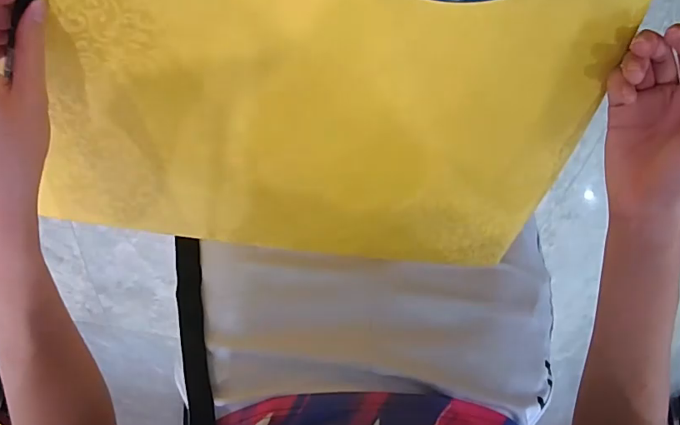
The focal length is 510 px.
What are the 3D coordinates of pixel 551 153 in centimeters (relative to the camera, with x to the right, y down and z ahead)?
(15.7, -4.0, 35.3)

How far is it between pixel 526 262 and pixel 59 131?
0.482m

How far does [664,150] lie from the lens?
0.891ft

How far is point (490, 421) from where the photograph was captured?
1.534ft

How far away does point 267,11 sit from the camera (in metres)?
0.264

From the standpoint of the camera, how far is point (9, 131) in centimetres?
22.8

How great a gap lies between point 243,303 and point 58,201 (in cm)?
21.0

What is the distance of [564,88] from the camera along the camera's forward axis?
12.05 inches

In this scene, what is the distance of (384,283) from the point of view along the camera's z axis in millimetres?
511

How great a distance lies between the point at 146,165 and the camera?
1.188 ft

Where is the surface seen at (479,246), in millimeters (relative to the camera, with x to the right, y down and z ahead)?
(125, 31, 444)

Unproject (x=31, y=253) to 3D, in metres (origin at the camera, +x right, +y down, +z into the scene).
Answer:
(-0.180, 0.027, 0.261)

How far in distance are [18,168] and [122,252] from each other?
1702mm

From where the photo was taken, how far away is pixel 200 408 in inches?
18.69

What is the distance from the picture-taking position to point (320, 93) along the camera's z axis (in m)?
0.313
